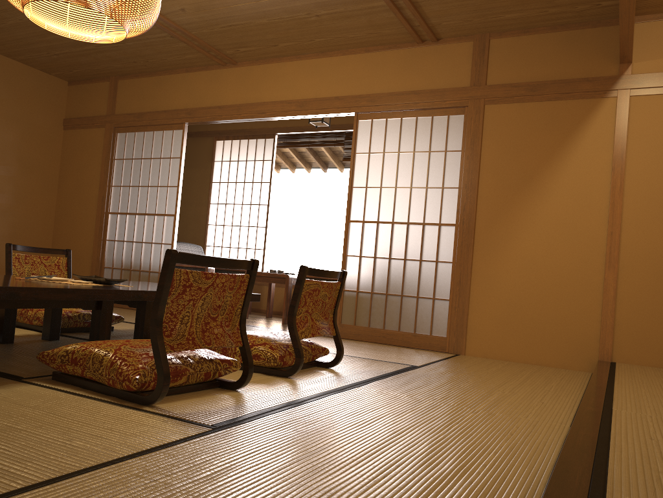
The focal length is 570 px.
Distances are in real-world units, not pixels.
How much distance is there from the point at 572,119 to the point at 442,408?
8.98 ft

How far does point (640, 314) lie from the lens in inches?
153

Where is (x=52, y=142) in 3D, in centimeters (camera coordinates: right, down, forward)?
(-316, -134, 652)

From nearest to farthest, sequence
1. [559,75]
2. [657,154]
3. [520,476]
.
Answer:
[520,476]
[657,154]
[559,75]

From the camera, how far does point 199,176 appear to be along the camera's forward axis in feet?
25.8

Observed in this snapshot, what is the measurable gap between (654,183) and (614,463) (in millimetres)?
3054

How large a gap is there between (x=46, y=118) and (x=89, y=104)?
50 cm

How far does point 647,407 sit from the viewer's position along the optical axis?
7.46 feet

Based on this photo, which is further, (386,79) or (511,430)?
(386,79)

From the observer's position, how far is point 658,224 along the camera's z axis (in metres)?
3.87

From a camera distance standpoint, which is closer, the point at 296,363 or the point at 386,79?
the point at 296,363

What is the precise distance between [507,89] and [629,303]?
1792 millimetres

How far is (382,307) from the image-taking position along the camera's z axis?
714cm

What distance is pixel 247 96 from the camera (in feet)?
18.0

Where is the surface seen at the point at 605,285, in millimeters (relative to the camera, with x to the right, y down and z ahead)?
(1896, 174, 3978)

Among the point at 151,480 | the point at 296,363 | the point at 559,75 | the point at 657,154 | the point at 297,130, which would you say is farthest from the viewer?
the point at 297,130

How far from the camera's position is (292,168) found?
911cm

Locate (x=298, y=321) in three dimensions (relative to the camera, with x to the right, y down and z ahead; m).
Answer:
(-0.16, 0.30, 2.82)

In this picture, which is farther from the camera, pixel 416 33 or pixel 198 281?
pixel 416 33

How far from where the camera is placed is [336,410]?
215 centimetres

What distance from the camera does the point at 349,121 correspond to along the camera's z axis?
6.85 meters

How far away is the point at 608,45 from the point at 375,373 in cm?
292

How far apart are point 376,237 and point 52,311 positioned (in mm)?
2535
